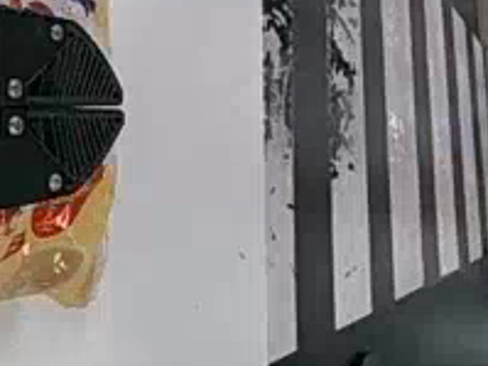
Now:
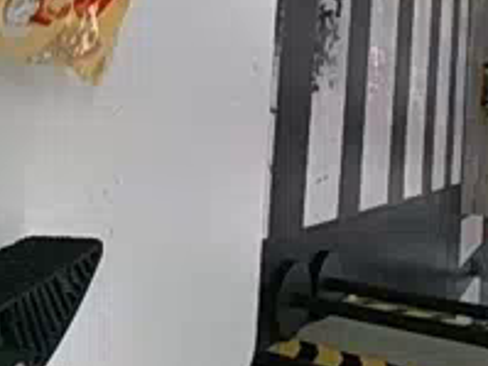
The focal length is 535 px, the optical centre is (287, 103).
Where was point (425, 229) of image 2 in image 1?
[468, 306]
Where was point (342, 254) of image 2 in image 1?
[380, 353]
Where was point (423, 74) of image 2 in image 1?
[445, 140]
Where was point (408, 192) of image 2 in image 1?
[445, 269]
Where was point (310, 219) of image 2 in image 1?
[342, 320]
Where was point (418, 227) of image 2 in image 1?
[460, 304]
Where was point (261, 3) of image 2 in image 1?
[240, 165]
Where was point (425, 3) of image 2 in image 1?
[439, 67]
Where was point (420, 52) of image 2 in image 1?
[440, 118]
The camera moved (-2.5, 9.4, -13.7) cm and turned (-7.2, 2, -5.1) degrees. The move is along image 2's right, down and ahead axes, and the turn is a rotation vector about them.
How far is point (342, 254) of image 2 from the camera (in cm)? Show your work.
Match in image 1: (380, 353)
Lens distortion: small
Corrected for the turn = (380, 353) rotated by (7.2, -2, 5.1) degrees = (338, 280)
Disparity in y = 280 - 254 = 26 px
Pixels from centre = 280 - 103 = 177 px
Depth = (focal length · move down - pixels from centre · move ahead) / disparity = (535 · 9.4 - 177 · (-13.7)) / 26 = (5029 - (-2424.9)) / 26 = 7453.9 / 26 = 286.7 cm
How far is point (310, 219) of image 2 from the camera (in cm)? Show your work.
Match in image 1: (342, 320)
Lens distortion: small
Corrected for the turn = (342, 320) rotated by (7.2, -2, 5.1) degrees = (306, 248)
Disparity in y = 248 - 219 = 29 px
Pixels from centre = 248 - 103 = 145 px
Depth = (focal length · move down - pixels from centre · move ahead) / disparity = (535 · 9.4 - 145 · (-13.7)) / 29 = (5029 - (-1986.5)) / 29 = 7015.5 / 29 = 241.9 cm
